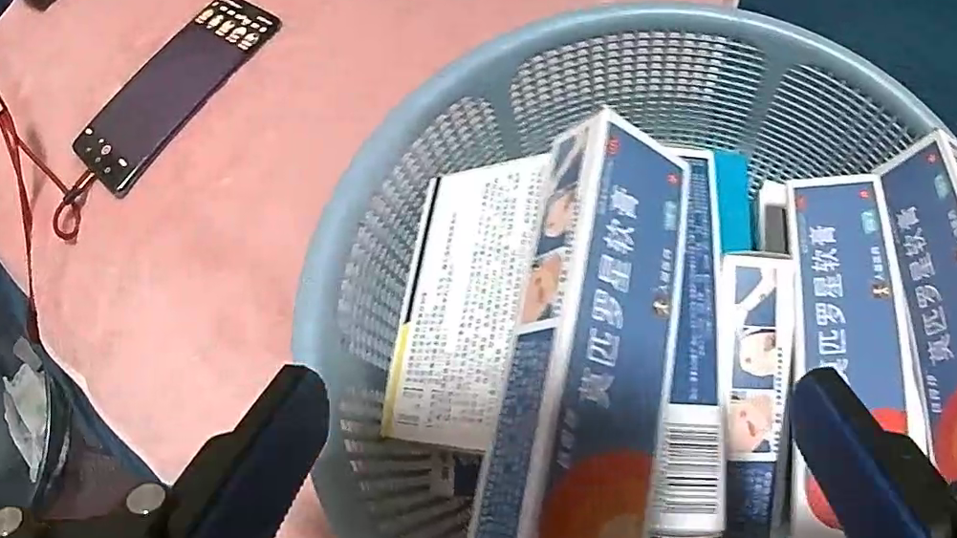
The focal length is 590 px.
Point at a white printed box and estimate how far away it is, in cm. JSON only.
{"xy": [559, 527], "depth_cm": 11.9}
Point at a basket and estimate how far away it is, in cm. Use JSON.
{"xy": [750, 83], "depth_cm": 24.9}
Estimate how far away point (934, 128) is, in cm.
20.1
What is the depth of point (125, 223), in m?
0.275
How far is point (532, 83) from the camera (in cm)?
23.7
